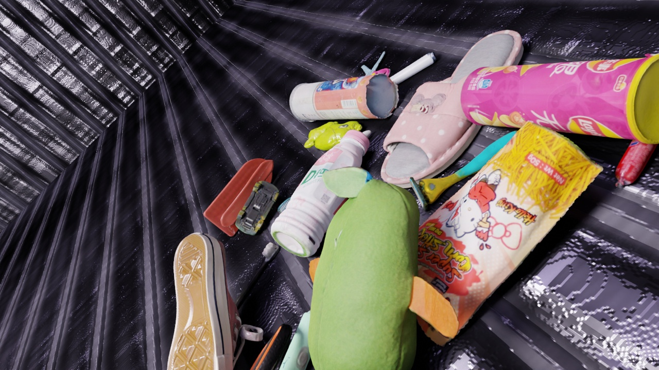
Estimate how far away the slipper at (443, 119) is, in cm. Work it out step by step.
Opposite edges: (507, 29), (402, 187)
Actual size across the view: about 24.8 cm
Size in pixels = sqrt((507 - 402)^2 + (187 - 29)^2) = 190 px
Focal length: about 470 px
Distance from the camera = focal length * actual size / size in pixels = 470 * 24.8 / 190 = 61.3 cm
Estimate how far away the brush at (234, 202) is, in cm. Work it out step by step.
Opposite edges: (269, 159), (216, 226)
Actual size across the view: about 14.7 cm
Size in pixels = sqrt((269 - 216)^2 + (226 - 159)^2) = 85 px
Distance from the camera = focal length * actual size / size in pixels = 470 * 14.7 / 85 = 81.3 cm
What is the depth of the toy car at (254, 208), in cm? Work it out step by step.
Opposite edges: (270, 183), (242, 232)
Actual size across the view: about 9.2 cm
Size in pixels = sqrt((270 - 242)^2 + (232 - 183)^2) = 56 px
Distance from the camera = focal length * actual size / size in pixels = 470 * 9.2 / 56 = 77.2 cm
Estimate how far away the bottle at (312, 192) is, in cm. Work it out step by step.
Opposite edges: (355, 130), (288, 251)
Actual size across the view: about 19.3 cm
Size in pixels = sqrt((355 - 288)^2 + (251 - 130)^2) = 138 px
Distance from the camera = focal length * actual size / size in pixels = 470 * 19.3 / 138 = 65.7 cm
